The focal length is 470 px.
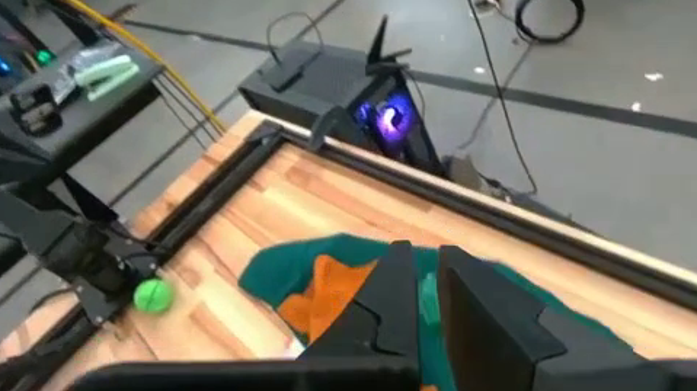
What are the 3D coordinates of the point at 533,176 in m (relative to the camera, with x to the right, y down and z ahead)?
(0.662, -0.068, 1.653)

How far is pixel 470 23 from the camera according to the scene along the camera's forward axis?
2.514 metres

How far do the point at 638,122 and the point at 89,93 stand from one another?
1.689 metres

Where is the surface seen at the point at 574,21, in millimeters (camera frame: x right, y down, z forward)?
(1049, -812, 2113)

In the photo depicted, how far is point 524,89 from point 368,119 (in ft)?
3.345

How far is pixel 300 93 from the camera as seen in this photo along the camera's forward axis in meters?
1.355

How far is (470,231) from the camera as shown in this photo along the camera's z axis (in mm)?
590

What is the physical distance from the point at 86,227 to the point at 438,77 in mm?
1901

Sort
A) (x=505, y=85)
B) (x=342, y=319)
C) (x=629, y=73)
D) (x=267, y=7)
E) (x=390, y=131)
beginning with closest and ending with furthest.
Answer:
1. (x=342, y=319)
2. (x=390, y=131)
3. (x=629, y=73)
4. (x=505, y=85)
5. (x=267, y=7)

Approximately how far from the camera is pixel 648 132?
156.9 cm

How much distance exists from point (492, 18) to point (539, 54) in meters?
0.463

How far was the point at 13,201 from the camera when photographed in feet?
2.255

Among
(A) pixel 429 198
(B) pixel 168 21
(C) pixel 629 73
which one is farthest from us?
(B) pixel 168 21

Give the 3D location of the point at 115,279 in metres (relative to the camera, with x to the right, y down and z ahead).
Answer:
(-0.361, 0.131, 0.754)

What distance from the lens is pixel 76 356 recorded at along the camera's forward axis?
0.746 metres

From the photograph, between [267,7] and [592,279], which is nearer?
[592,279]

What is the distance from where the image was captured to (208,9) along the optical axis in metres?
4.458

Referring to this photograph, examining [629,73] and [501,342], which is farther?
[629,73]

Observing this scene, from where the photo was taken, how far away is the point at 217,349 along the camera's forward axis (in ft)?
2.097

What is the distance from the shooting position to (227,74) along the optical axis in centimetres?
338.4

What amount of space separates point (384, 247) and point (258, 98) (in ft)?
3.310

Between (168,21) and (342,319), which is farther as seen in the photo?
(168,21)

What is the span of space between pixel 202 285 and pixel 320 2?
125.96 inches
